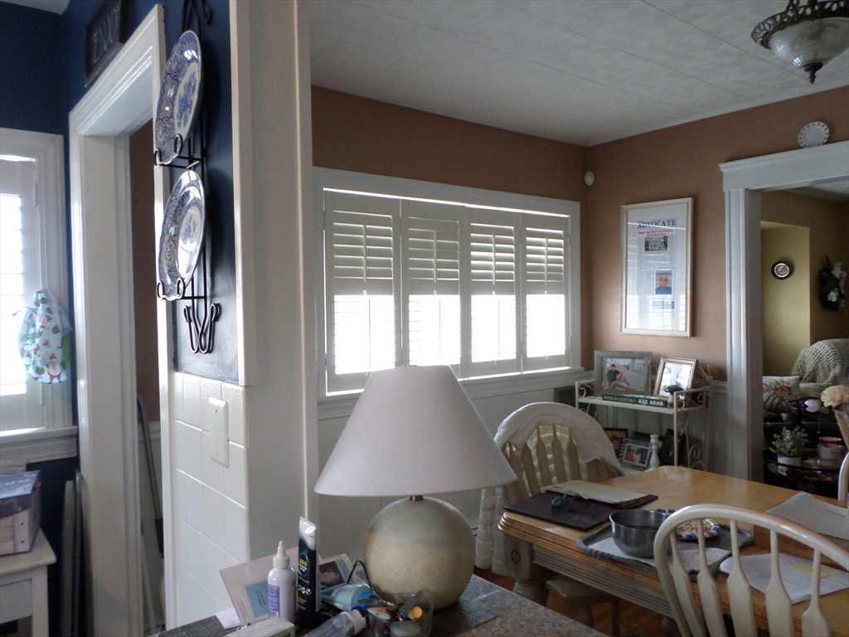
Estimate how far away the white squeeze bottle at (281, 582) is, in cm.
104.0
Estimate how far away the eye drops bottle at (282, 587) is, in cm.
104.0
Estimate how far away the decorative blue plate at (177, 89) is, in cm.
121.6
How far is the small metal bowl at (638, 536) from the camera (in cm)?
164.3
